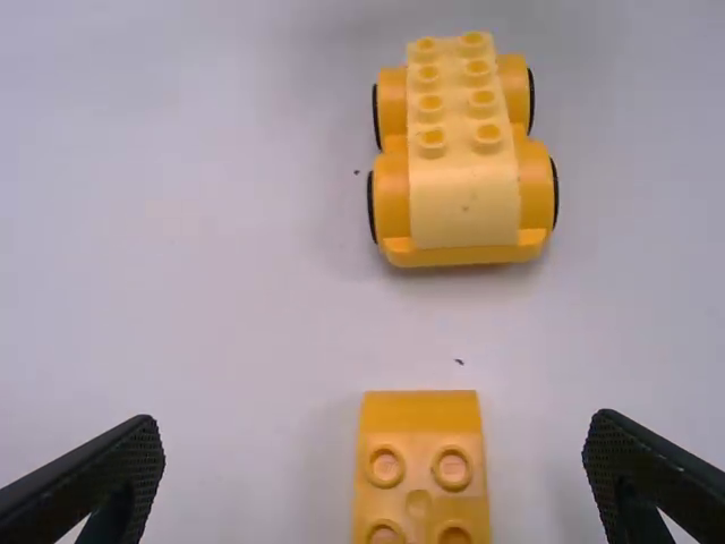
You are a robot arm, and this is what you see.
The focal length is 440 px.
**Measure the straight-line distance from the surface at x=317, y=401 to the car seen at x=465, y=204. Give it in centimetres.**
approximately 7.6 centimetres

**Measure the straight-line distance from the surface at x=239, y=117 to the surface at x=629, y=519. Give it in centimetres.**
approximately 21.8 centimetres

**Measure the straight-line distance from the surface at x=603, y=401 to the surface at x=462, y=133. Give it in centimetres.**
approximately 9.0 centimetres

